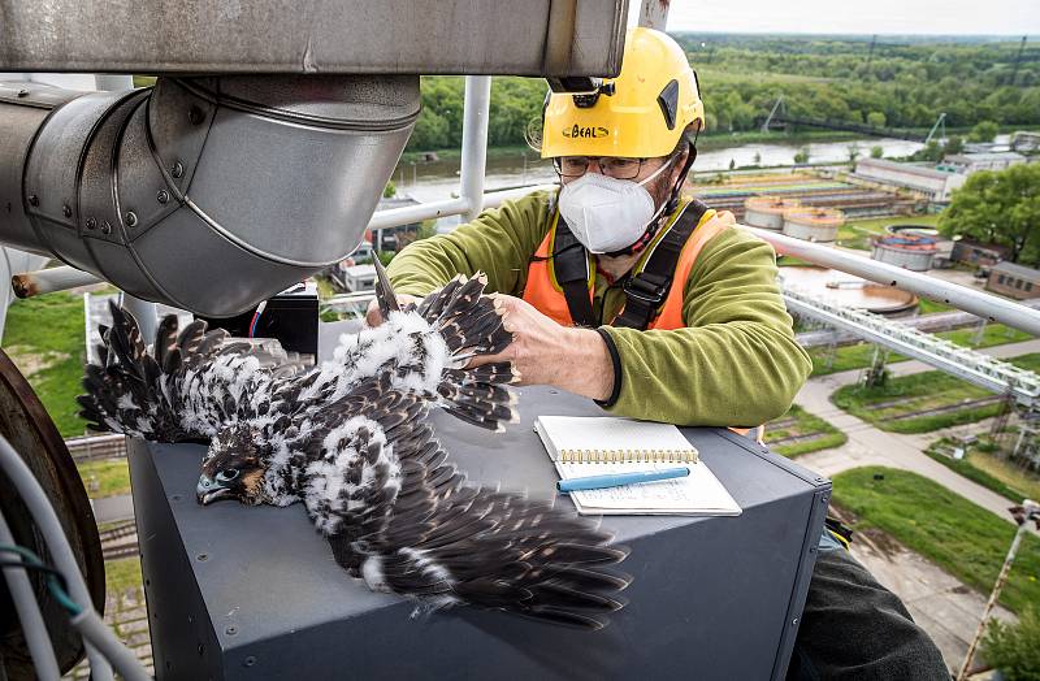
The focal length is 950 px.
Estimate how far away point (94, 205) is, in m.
0.857
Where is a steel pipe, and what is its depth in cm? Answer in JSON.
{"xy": [475, 143], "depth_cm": 193.1}
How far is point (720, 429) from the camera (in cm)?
112.0
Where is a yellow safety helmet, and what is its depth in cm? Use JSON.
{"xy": [629, 105], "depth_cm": 130.1}
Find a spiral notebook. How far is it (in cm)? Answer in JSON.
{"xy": [633, 455], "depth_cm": 100.5}
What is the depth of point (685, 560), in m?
0.940
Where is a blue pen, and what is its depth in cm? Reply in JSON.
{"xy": [620, 478], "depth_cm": 95.7}
